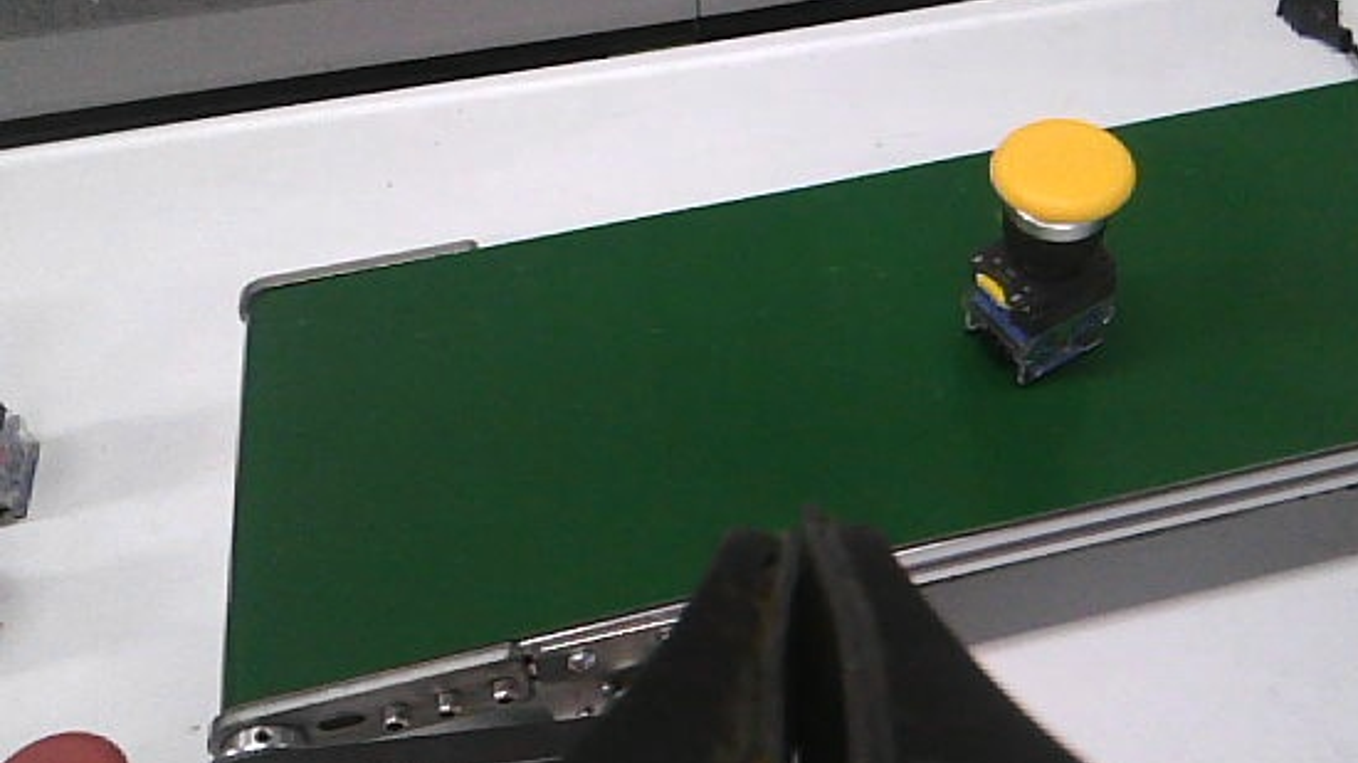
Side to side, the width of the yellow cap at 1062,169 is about 4 centimetres.
